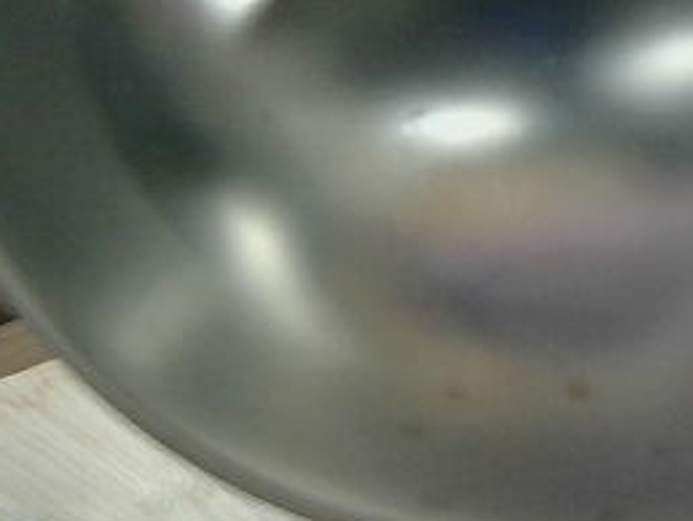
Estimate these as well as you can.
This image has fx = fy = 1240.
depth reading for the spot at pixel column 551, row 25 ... 10.9 cm
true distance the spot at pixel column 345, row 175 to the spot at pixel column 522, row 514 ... 3.2 cm
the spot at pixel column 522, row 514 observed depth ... 10.0 cm
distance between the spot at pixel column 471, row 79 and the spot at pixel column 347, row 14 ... 1.2 cm
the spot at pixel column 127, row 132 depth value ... 10.4 cm
